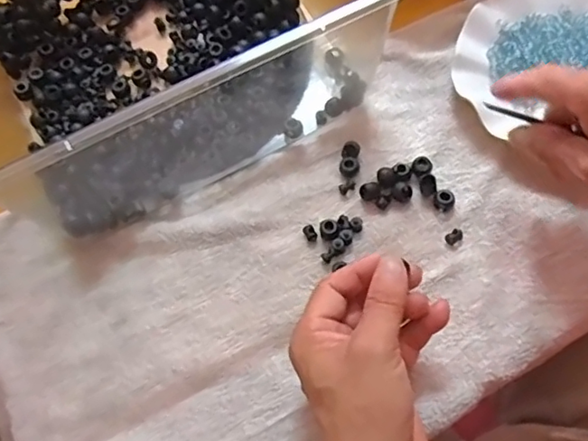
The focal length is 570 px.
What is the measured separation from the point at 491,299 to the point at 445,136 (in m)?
0.134

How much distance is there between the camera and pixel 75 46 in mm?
515

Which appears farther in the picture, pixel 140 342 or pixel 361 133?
pixel 361 133

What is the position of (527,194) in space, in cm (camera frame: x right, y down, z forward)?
(17.3, -1.9, 42.4)

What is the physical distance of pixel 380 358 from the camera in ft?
0.983

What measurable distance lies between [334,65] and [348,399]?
0.280 metres

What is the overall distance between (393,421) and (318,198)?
193 millimetres

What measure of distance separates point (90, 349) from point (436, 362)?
0.790 ft

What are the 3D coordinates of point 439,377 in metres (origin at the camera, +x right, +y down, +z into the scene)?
(0.096, 0.103, 0.379)

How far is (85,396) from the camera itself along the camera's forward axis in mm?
393

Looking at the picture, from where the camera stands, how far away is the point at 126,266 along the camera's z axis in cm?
43.1

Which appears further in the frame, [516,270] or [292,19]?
[292,19]

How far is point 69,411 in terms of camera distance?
1.277ft

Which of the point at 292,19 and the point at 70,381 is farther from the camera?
the point at 292,19

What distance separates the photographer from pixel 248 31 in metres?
0.494

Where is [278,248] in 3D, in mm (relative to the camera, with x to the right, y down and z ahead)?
(-11, 21, 425)

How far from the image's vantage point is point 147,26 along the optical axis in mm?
537

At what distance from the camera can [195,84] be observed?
1.040ft

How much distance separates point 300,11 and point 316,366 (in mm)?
320

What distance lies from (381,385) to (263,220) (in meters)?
0.176

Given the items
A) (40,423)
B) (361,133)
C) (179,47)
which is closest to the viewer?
(40,423)

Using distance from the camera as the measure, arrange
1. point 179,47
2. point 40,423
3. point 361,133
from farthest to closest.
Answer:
1. point 179,47
2. point 361,133
3. point 40,423

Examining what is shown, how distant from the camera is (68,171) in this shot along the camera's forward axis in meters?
0.422
